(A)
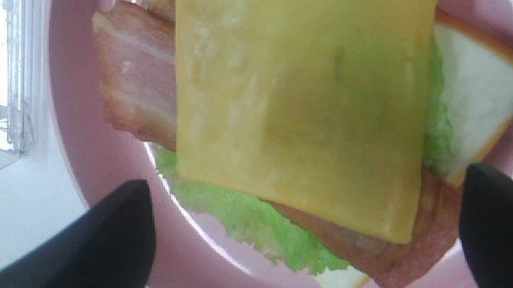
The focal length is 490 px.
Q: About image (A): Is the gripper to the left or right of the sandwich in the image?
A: left
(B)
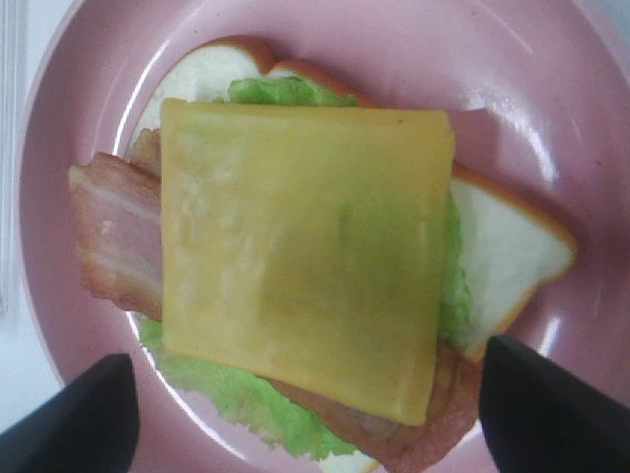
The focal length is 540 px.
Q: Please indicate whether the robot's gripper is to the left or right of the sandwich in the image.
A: left
